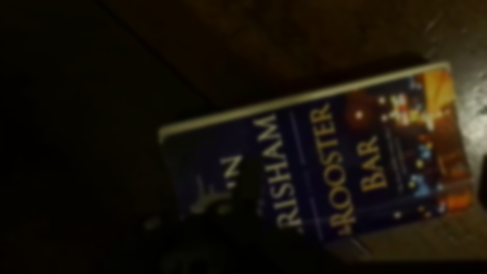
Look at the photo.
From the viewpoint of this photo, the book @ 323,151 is 26 cm away.
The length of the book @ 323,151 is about 19 cm.
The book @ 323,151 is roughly 10 cm across.
